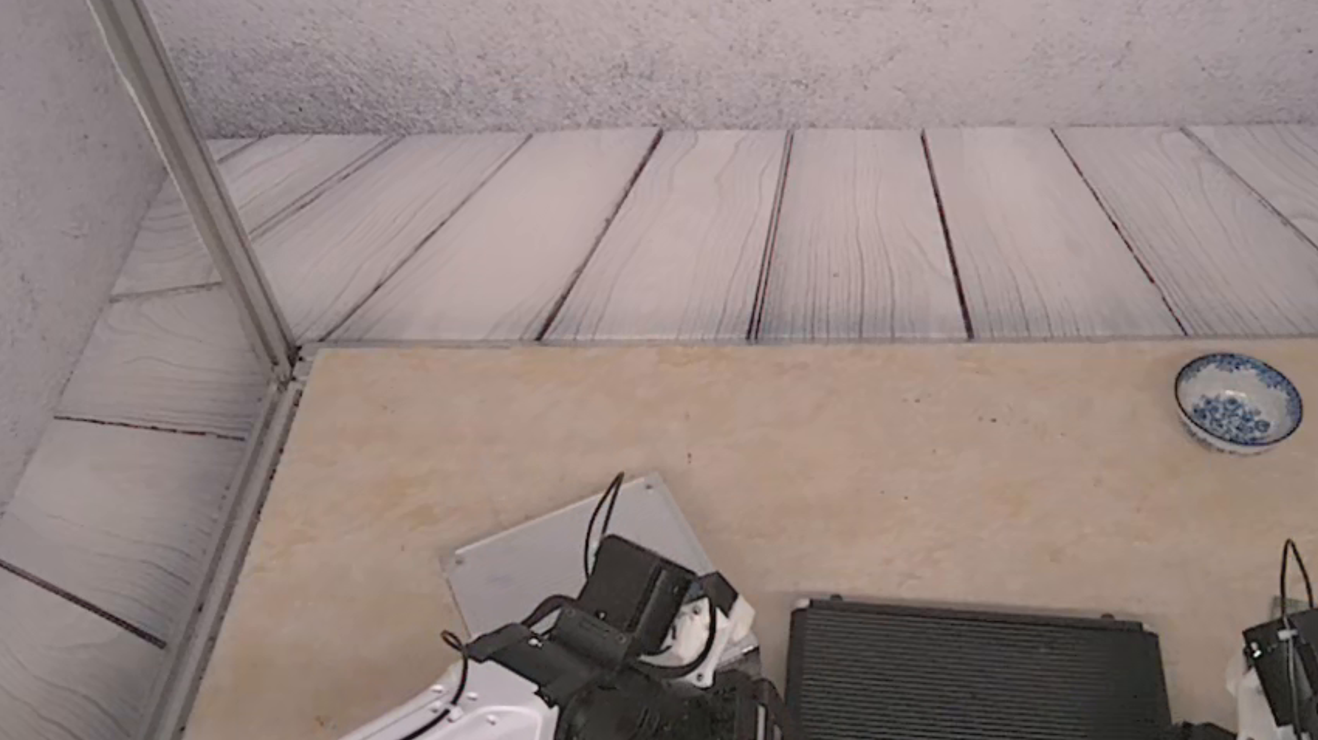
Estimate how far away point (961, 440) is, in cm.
116.1
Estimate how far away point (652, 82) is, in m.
1.045
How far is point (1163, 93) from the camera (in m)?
1.049
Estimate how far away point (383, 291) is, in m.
1.226
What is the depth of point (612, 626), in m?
0.699
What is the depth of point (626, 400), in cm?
119.2
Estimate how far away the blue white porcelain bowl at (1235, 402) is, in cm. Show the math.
Edge pixels: (1178, 374), (1292, 431)
Real span ≈ 12.0 cm
Span in the image = √((1292 − 1178)² + (431 − 374)²) = 127 px
Focal length ≈ 1170 px
Distance from the camera = focal length × real span ÷ span in the image = 1170 × 12.0 ÷ 127 = 110.6 cm
